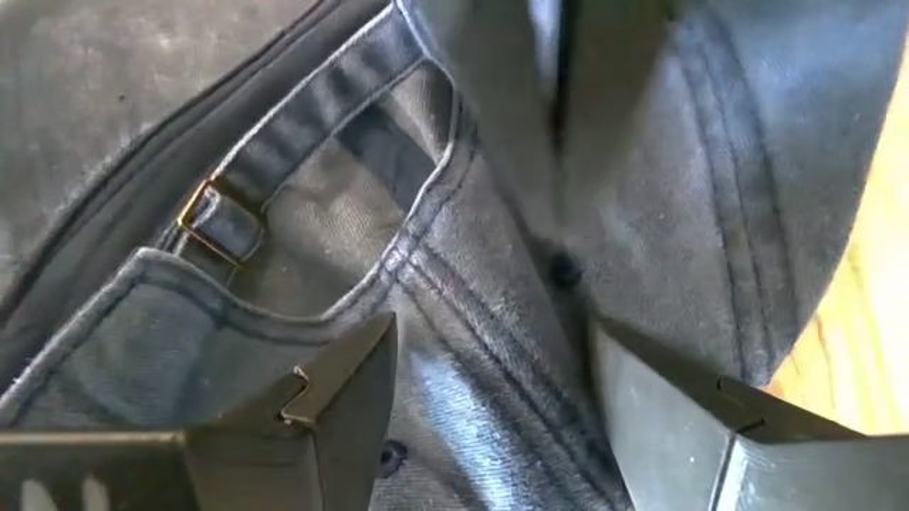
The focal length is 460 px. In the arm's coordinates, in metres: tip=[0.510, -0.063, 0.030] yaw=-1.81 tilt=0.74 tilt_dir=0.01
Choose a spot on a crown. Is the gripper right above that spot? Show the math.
Crown: pixel (483, 311)
Spot straight below the gripper: (500, 340)
Gap right in the image ≈ -0.002 m
Gap up in the image ≈ 0.006 m
Image right, in the arm's axes = (cos(yaw), sin(yaw)) = (cos(-1.81), sin(-1.81)) = (-0.237, -0.972)
Image up, in the arm's axes = (-sin(yaw), cos(yaw)) = (0.972, -0.237)
Move = gap right × image right + gap up × image up = -0.002 × (-0.237, -0.972) + 0.006 × (0.972, -0.237) = (0.006, 0.001) m
Target = tip + move = (0.510, -0.063) + (0.006, 0.001) = (0.516, -0.062) m
Distance to move = √(0.006² + 0.001²) = 0.006 m
Lined up (within 0.02 m)? 0.006 < 0.02, so yes
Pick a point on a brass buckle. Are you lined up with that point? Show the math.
Brass buckle: pixel (213, 213)
Spot straight below the gripper: (500, 340)
Gap right in the image ≈ -0.081 m
Gap up in the image ≈ 0.039 m
Image right, in the arm's axes = (cos(yaw), sin(yaw)) = (cos(-1.81), sin(-1.81)) = (-0.237, -0.972)
Image up, in the arm's axes = (-sin(yaw), cos(yaw)) = (0.972, -0.237)
Move = gap right × image right + gap up × image up = -0.081 × (-0.237, -0.972) + 0.039 × (0.972, -0.237) = (0.057, 0.069) m
Target = tip + move = (0.510, -0.063) + (0.057, 0.069) = (0.567, 0.006) m
Distance to move = √(0.057² + 0.069²) = 0.089 m
Lined up (within 0.02 m)? 0.089 ≥ 0.02, so no
